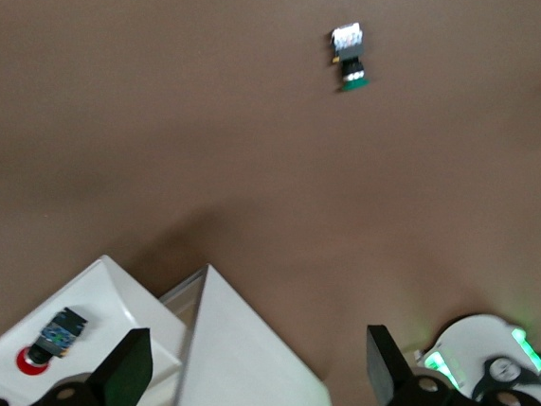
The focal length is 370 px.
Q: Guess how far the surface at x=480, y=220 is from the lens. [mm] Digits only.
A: 587
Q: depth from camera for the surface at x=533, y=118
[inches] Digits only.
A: 20.6
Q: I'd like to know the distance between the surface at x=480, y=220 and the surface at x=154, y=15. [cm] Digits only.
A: 57.3
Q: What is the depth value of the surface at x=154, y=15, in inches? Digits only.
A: 18.3
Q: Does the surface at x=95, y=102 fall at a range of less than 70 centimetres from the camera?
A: Yes.
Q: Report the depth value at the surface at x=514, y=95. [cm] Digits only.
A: 51.0
